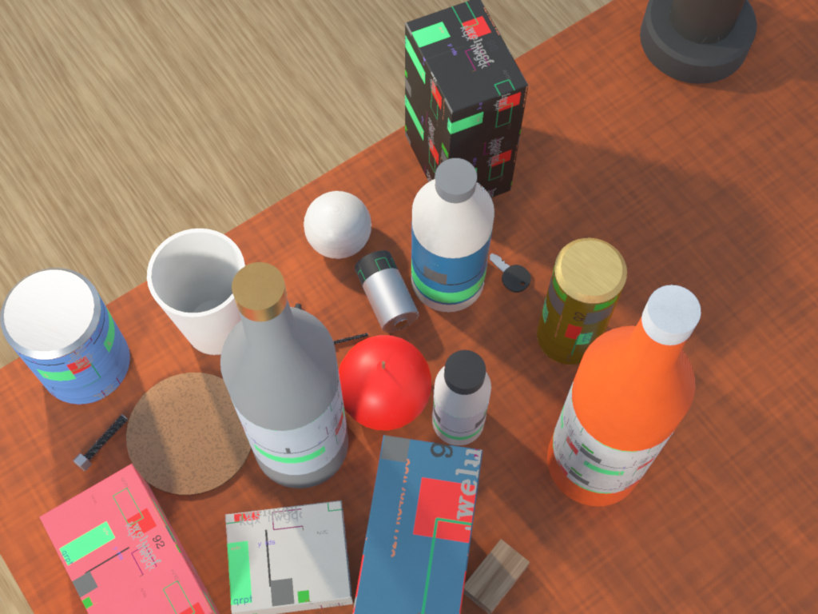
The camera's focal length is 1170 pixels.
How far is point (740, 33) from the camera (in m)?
1.060
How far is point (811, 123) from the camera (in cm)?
106.3
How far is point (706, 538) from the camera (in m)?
0.911
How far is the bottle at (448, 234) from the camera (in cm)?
88.9
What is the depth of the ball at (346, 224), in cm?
96.4
